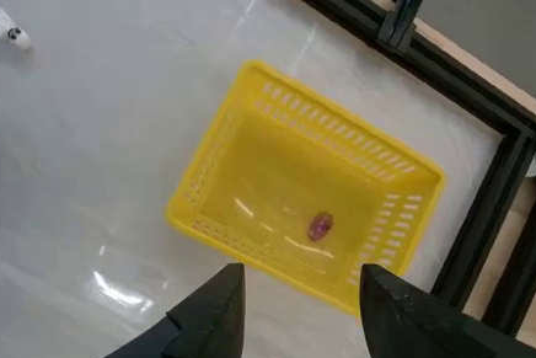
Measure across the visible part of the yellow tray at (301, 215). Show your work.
True size ~ 15.3 cm
Edges: (202, 137), (414, 249)
Apparent size = sqrt((414 - 202)**2 + (249 - 137)**2) = 240 px
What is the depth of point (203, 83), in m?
0.29
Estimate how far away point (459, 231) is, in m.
0.33
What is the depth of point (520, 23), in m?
1.38
